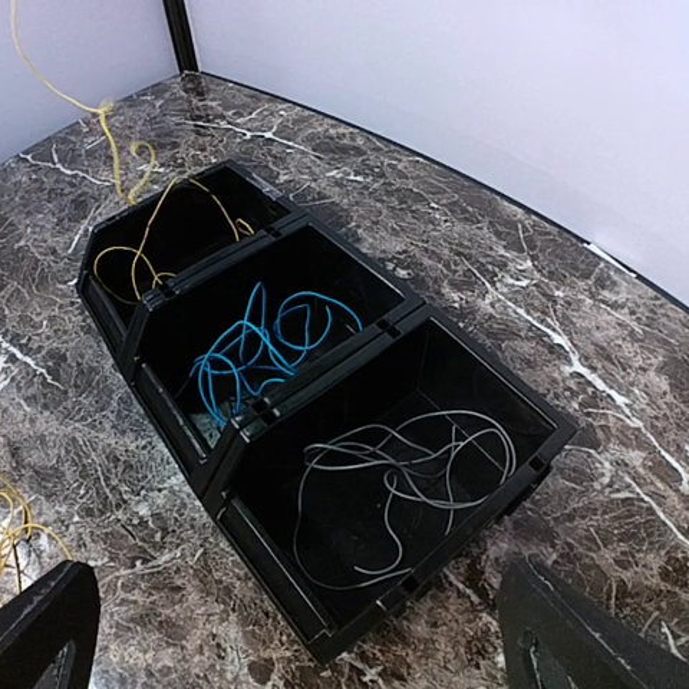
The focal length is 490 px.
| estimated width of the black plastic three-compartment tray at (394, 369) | 18.2 centimeters. |
